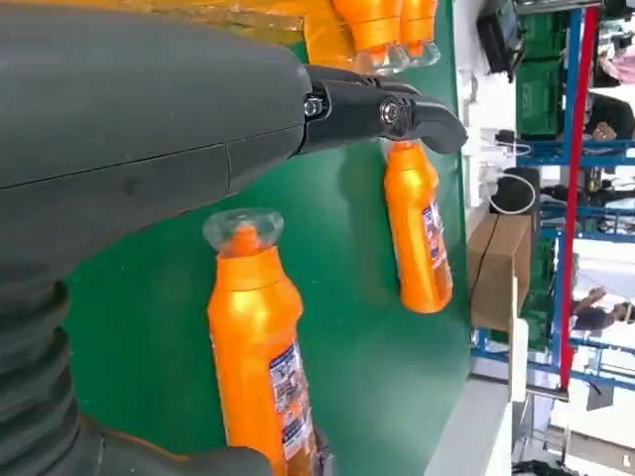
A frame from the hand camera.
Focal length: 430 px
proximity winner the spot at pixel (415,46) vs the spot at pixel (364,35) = The spot at pixel (364,35).
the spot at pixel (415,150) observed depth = 552mm.
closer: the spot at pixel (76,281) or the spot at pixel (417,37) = The spot at pixel (76,281).
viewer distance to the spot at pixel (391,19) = 437mm.
